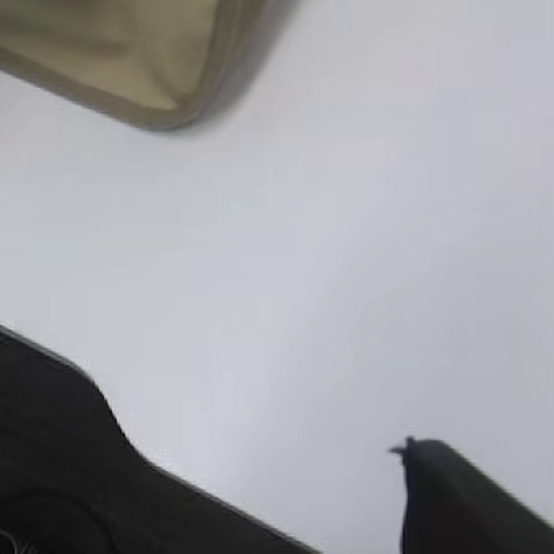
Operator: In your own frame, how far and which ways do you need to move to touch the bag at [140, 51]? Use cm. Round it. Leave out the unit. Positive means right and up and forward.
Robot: -2, 4, 31
